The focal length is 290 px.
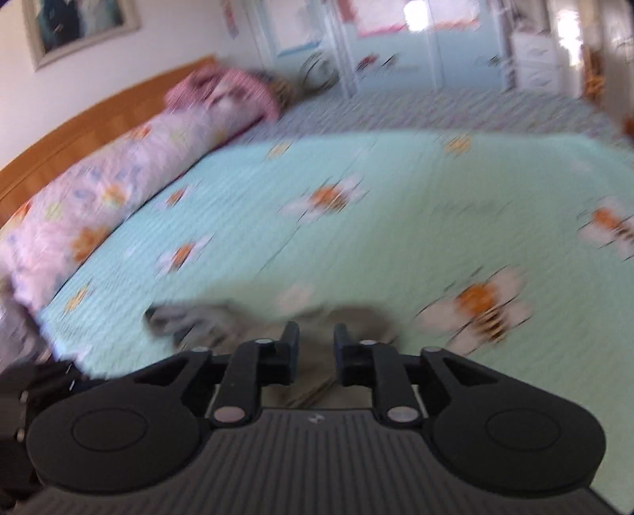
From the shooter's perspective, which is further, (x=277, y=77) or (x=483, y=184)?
(x=277, y=77)

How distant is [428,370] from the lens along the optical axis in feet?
0.232

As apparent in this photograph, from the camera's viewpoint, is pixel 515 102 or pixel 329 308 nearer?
pixel 329 308

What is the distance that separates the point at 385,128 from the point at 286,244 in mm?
612

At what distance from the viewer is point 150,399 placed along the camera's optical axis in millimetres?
50

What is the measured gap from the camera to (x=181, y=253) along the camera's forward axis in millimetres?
591

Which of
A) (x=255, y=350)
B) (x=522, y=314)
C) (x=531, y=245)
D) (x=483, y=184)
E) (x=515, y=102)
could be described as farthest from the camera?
(x=515, y=102)

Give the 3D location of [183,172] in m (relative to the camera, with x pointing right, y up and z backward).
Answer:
(-0.551, 0.349, -1.082)

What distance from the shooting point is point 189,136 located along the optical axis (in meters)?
1.058

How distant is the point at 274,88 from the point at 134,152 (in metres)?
0.864

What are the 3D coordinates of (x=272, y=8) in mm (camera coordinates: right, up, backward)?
(-398, 2145, -1850)

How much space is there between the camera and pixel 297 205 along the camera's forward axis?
60.1 centimetres

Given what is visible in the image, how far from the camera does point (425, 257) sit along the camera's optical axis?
0.394 meters

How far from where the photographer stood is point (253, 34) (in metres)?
2.012

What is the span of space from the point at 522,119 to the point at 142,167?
1.346 metres

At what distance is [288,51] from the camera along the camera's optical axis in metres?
2.124

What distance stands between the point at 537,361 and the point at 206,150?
131.1cm

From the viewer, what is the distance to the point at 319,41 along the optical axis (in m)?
1.965

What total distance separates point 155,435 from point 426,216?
483 millimetres

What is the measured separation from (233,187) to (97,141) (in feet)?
3.236

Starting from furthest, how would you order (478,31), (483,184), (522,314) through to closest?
(478,31) > (483,184) > (522,314)

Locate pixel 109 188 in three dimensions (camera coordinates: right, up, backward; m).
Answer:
(-0.724, 0.240, -0.815)

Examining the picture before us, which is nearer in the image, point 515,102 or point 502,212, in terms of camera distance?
point 502,212
